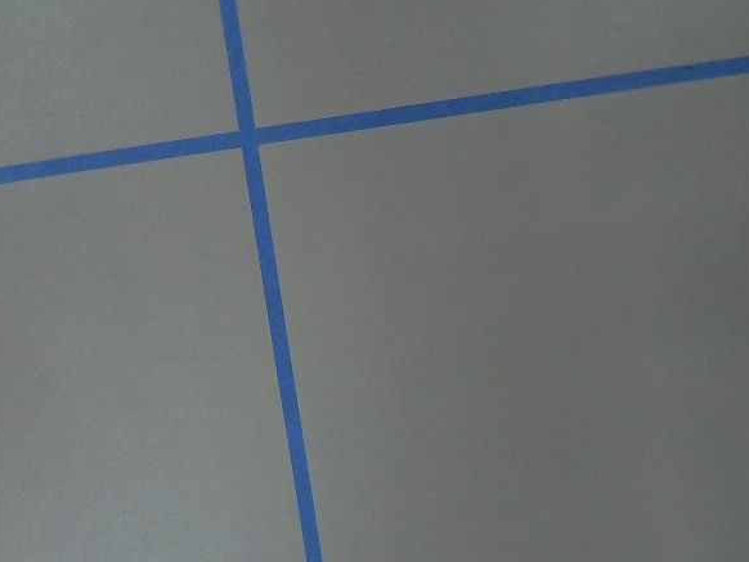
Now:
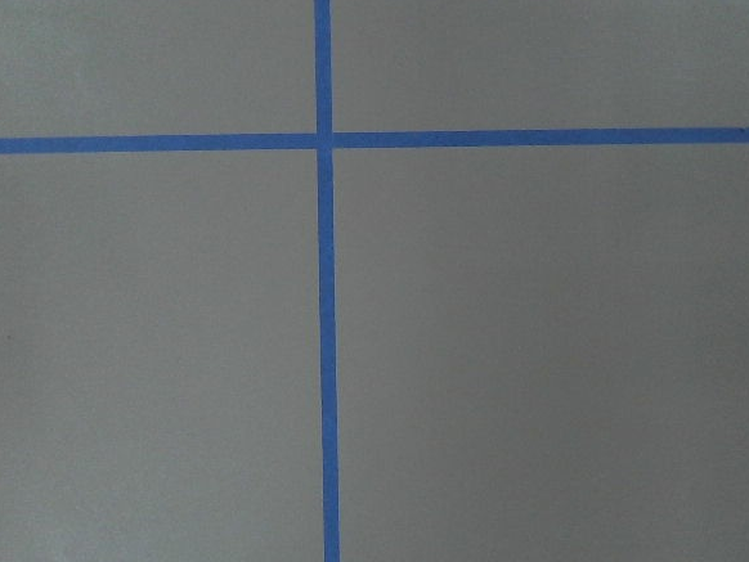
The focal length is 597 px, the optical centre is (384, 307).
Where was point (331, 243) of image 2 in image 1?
[270, 244]
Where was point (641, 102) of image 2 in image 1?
[577, 52]
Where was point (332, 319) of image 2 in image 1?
[282, 323]
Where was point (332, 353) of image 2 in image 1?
[287, 357]
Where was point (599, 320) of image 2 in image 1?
[560, 289]
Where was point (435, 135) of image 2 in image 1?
[363, 117]
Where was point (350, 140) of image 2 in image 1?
[275, 134]
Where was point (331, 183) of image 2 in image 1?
[261, 181]
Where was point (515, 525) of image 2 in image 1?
[498, 510]
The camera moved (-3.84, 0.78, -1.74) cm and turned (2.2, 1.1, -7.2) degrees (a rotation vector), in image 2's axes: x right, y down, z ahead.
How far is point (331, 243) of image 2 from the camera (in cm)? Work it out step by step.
Match in image 1: (270, 244)
Lens distortion: small
Corrected for the turn = (270, 244) rotated by (-2.2, -1.1, 7.2) degrees = (266, 252)
Shift in x = 266 - 331 = -65 px
Pixels from centre = 266 - 384 = -118 px
Depth = (focal length * move right - pixels from centre * move ahead) / shift = (597 * (-3.84) - (-118) * (-1.74)) / (-65) = (-2292.48 - 205.32) / (-65) = -2497.8 / (-65) = 38.4 cm
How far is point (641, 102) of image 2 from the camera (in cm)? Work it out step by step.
Match in image 1: (577, 52)
Lens distortion: small
Corrected for the turn = (577, 52) rotated by (-2.2, -1.1, 7.2) degrees = (590, 105)
Shift in x = 590 - 641 = -51 px
Pixels from centre = 590 - 384 = 206 px
Depth = (focal length * move right - pixels from centre * move ahead) / shift = (597 * (-3.84) - 206 * (-1.74)) / (-51) = (-2292.48 - (-358.44)) / (-51) = -1934.04 / (-51) = 37.9 cm
